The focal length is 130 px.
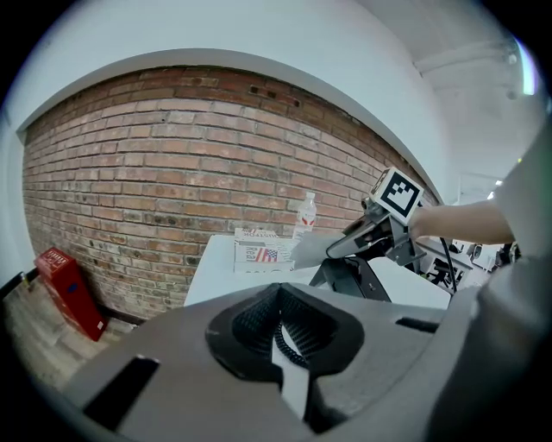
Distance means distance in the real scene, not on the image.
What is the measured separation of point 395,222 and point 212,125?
2.022 feet

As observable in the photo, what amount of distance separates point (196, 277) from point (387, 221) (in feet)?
1.30

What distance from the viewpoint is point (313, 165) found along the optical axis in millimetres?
568

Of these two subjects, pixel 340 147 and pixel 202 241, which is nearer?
pixel 202 241

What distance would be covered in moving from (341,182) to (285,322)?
0.70m

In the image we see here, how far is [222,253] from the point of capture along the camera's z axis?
388 millimetres

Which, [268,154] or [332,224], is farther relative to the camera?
[332,224]

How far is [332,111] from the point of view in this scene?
52.1 centimetres

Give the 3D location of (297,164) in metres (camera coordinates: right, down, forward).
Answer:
(0.087, -0.246, 0.544)

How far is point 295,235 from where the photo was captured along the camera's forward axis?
51.2 centimetres

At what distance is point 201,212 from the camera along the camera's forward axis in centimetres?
47.8

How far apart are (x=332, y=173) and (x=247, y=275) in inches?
23.51

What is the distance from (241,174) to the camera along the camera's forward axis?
0.49 m

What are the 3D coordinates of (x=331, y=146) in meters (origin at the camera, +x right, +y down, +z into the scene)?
(0.270, -0.367, 0.570)

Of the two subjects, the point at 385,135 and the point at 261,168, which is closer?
the point at 261,168

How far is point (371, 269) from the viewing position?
24.9cm

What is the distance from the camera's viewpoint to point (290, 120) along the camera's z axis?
484mm
